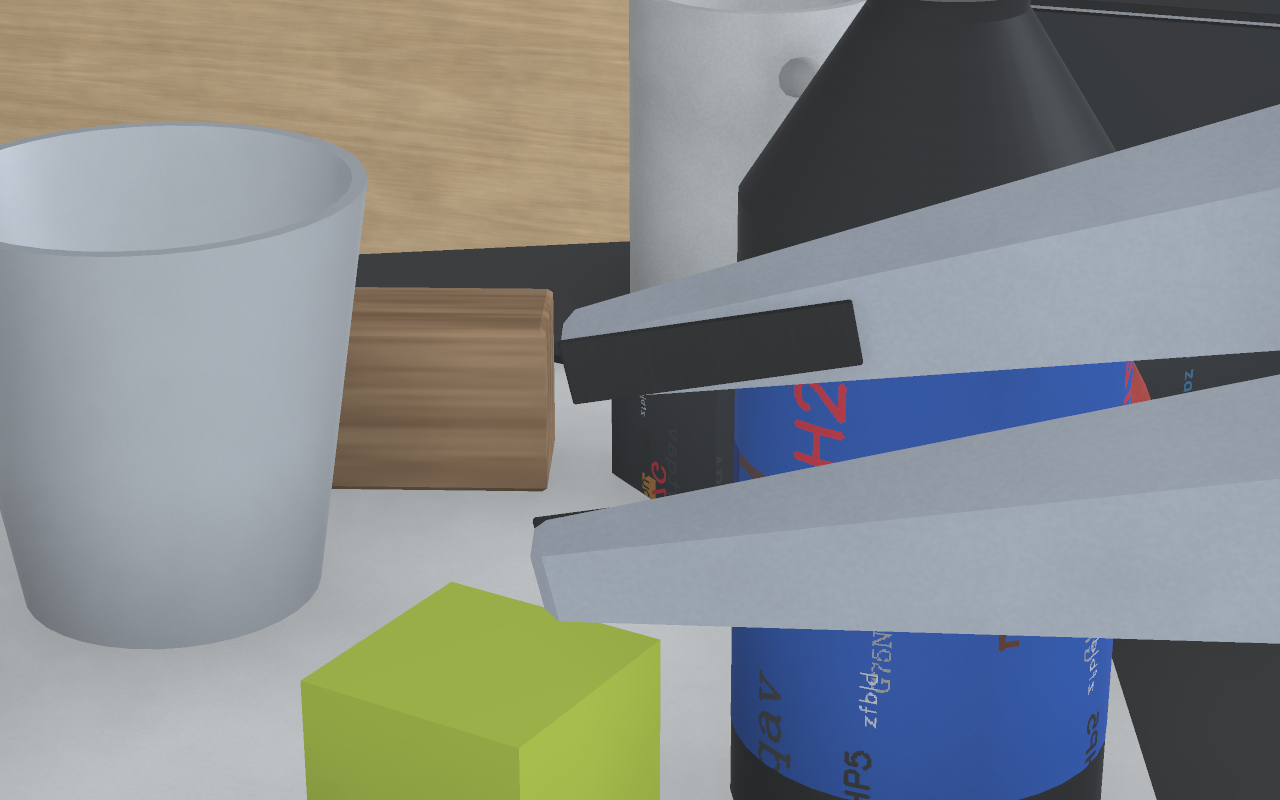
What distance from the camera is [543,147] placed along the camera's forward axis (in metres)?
3.083

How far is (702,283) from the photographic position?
13.73 inches

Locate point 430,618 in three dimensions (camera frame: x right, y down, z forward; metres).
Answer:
(-0.035, 0.037, 0.448)

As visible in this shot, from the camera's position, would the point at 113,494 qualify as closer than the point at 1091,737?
No

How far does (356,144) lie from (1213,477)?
2920 mm

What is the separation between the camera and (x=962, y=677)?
1.421 feet

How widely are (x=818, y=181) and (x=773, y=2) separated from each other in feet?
1.020

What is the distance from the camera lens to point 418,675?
0.429 metres

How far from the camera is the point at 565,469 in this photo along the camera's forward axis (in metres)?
0.610

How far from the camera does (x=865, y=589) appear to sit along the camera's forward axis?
0.301 meters

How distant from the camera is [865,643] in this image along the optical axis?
43.3cm

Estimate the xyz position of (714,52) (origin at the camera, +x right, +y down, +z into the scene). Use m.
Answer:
(0.019, -0.087, 0.662)

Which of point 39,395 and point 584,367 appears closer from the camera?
point 584,367

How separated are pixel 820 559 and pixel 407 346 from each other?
0.295 meters

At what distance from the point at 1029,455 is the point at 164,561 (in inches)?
10.25

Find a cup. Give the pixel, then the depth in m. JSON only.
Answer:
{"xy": [172, 373], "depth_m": 0.497}

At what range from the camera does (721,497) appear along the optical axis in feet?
1.009

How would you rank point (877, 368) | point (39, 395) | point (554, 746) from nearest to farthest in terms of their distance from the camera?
point (877, 368)
point (554, 746)
point (39, 395)
